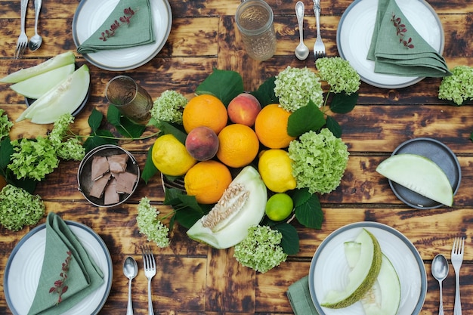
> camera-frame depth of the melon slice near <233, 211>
Roughly 1.15 m.
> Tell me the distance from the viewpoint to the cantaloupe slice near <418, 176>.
Roughly 1.18 m.
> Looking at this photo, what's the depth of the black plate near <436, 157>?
Roughly 1.22 m.
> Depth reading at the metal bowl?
Roughly 1.26 m.
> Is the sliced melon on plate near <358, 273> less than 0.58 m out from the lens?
No.
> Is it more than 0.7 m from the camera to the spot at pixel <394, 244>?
Yes.
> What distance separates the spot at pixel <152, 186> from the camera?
Roughly 1.28 m.
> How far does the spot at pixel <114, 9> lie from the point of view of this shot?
Roughly 1.34 m.
